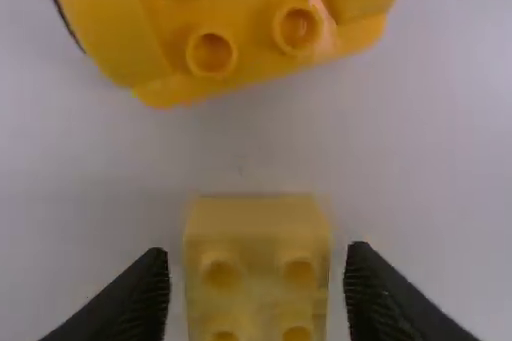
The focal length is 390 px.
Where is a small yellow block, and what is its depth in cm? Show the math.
Position in the image: (256, 227)
Endpoints: (184, 278), (329, 278)
Apparent size = 329 - 184 = 145 px
True size ≈ 3.2 cm
Distance = focal length · true size / apparent size = 390 · 3.2 / 145 = 8.6 cm
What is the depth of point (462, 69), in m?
0.10
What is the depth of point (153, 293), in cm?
8.0
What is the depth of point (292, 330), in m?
0.09
